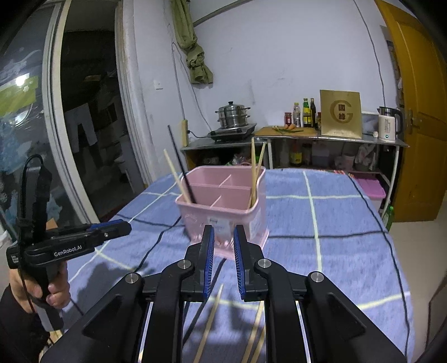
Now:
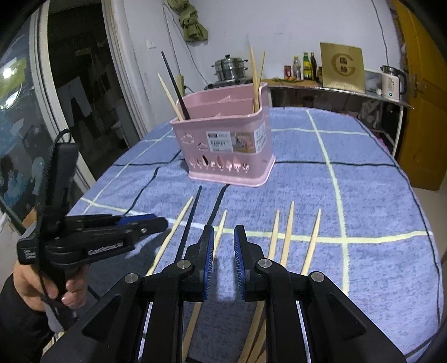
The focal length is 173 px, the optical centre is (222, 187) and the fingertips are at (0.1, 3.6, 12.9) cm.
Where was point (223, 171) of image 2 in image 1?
[222, 246]
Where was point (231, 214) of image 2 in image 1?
[226, 288]
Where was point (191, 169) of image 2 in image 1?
[193, 239]
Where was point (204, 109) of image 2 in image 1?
[207, 190]
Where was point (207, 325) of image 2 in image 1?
out of view
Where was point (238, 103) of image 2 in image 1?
[238, 191]
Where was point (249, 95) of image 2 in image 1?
[247, 184]
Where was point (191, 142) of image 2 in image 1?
[194, 221]
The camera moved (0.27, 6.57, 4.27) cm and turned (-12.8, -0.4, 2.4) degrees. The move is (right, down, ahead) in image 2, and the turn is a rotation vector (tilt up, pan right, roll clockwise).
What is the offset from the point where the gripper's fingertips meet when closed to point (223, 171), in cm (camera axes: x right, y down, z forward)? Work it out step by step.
Match in image 1: (222, 246)
Lens distortion: too large to triangulate
Estimated depth ≈ 27.2 cm
Right of the camera ≈ 0.3 cm
Down from the camera ≈ -2.6 cm
Offset = (right, down, depth) - fingertips = (0.3, -2.6, 27.2) - (0.1, 3.6, 12.9) = (0.2, -6.2, 14.3) cm
If I closed now, would that point be between the fingertips? no
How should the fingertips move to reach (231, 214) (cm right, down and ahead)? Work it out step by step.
Match in image 1: (226, 288)
Lens distortion: too large to triangulate
Estimated depth ≈ 22.4 cm
Right of the camera = (x - centre x) × depth / focal length = (231 - 222) × 22.4 / 173 = 1.2 cm
Down from the camera = (y - centre y) × depth / focal length = (214 - 187) × 22.4 / 173 = 3.5 cm
Offset = (right, down, depth) - fingertips = (1.2, 3.5, 22.4) - (0.1, 3.6, 12.9) = (1.1, -0.1, 9.5) cm
If I closed now, would that point be between the fingertips? no
